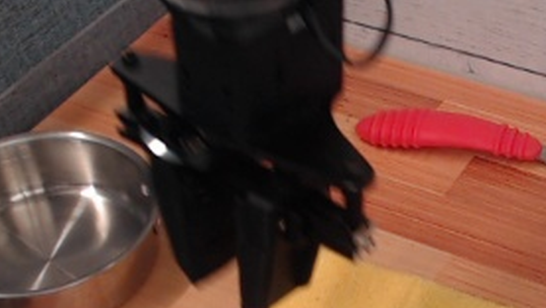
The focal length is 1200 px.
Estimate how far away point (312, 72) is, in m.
0.364
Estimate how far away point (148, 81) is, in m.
0.373
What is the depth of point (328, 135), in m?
0.356
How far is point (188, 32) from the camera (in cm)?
34.0
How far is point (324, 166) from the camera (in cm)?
34.4
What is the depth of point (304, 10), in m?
0.348
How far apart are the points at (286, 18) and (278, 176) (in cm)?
4.6
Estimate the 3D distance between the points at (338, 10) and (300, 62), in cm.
2.0
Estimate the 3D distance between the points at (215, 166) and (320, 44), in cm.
5.2
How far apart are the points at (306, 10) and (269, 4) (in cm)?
2.4
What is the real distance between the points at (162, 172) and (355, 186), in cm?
7.4
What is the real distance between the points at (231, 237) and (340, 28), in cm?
8.9
